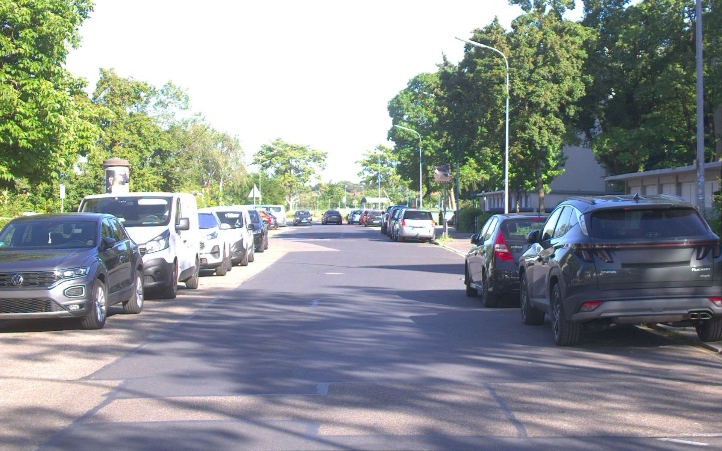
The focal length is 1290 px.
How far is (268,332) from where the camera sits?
1670 centimetres

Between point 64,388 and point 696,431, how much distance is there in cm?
563

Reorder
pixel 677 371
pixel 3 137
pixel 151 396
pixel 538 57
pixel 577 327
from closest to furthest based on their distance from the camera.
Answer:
pixel 151 396, pixel 677 371, pixel 577 327, pixel 3 137, pixel 538 57

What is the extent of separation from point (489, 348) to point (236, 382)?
3.79 meters

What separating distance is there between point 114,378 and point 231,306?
8939mm

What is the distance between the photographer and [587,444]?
8591 millimetres

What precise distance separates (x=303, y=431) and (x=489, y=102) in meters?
51.6

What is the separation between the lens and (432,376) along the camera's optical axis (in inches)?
479

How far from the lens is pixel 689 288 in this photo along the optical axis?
13.4m

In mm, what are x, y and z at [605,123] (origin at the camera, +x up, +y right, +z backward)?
(4922, 12519, -65170)

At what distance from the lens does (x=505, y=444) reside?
8.73m

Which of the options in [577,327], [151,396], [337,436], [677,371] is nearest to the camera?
[337,436]

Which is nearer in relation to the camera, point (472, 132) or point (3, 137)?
point (3, 137)

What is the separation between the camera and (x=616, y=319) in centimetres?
1344

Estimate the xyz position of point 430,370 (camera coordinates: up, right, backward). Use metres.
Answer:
(-1.45, 0.71, -12.64)

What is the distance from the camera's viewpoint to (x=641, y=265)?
1322cm

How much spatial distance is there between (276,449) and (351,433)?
72 centimetres

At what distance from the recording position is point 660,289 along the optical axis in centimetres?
1339

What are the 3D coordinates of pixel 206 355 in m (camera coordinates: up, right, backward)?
(-1.46, -1.67, -14.09)

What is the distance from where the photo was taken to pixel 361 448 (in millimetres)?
8401

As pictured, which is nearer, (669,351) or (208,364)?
(208,364)

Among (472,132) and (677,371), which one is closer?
(677,371)

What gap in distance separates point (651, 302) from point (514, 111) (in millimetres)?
45171
